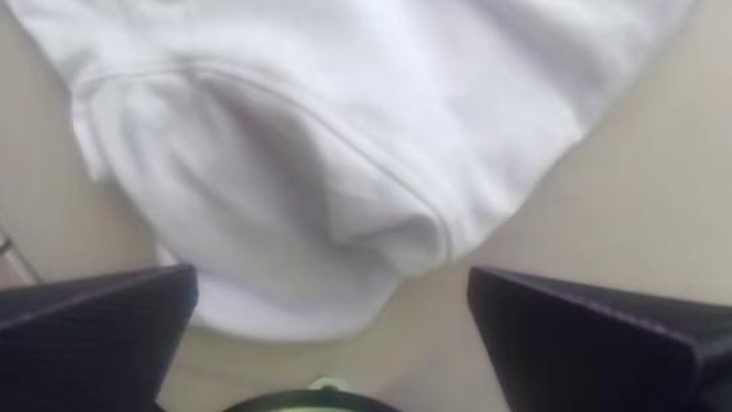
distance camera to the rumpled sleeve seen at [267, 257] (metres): 0.200
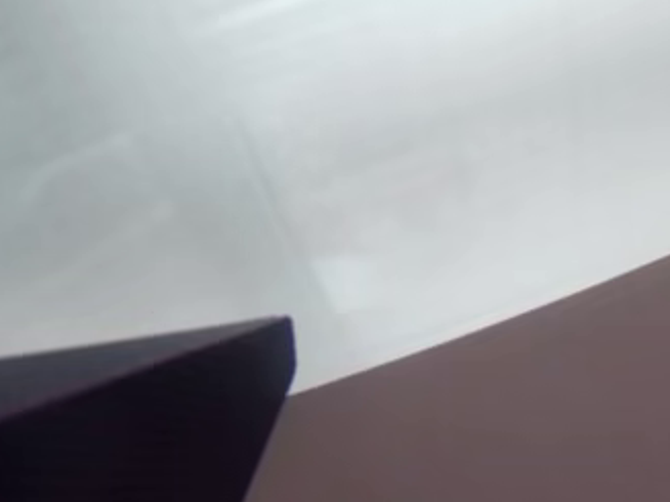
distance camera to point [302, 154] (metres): 0.539
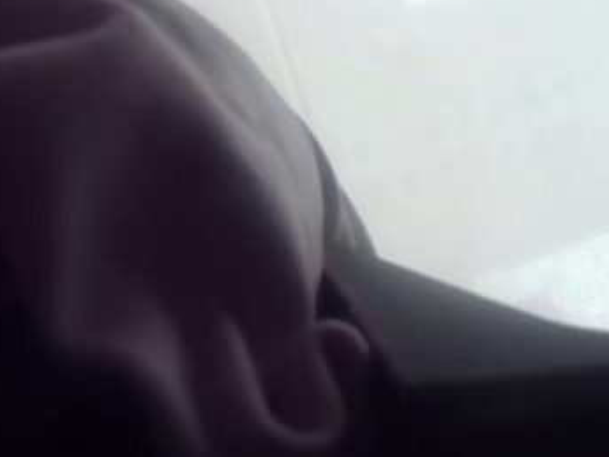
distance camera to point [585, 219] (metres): 0.489
